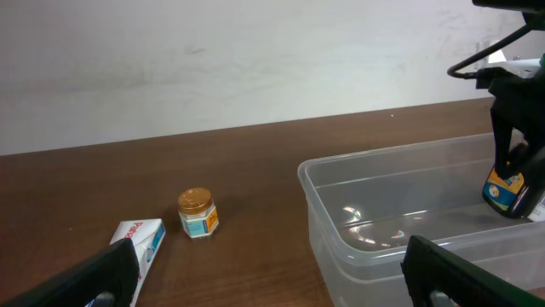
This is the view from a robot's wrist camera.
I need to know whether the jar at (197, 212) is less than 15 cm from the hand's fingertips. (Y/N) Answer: N
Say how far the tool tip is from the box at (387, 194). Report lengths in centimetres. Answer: approx. 26.4 cm
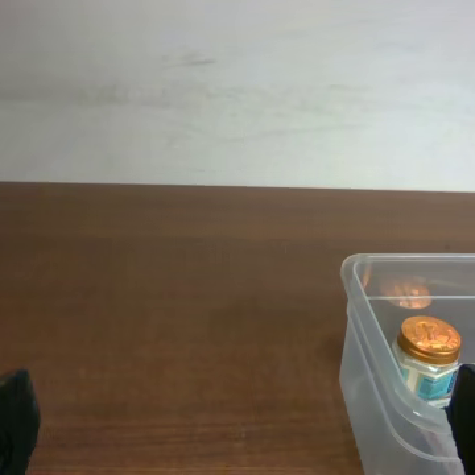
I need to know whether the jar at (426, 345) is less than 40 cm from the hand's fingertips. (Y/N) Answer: Y
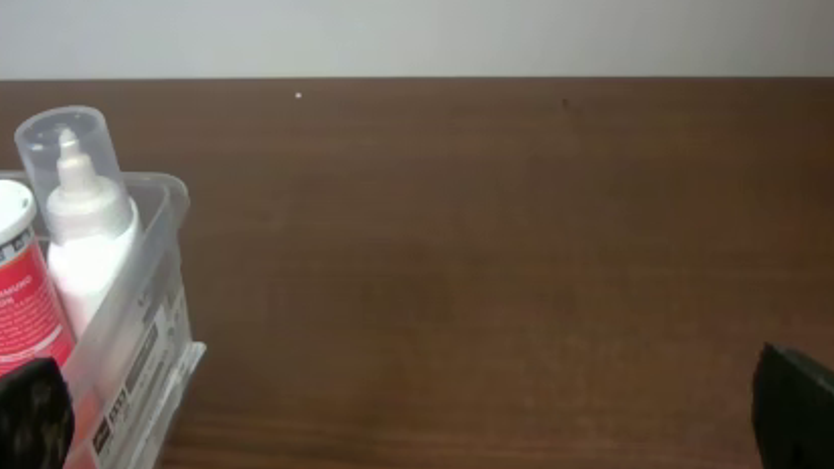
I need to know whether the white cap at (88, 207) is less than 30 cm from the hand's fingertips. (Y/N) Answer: Y
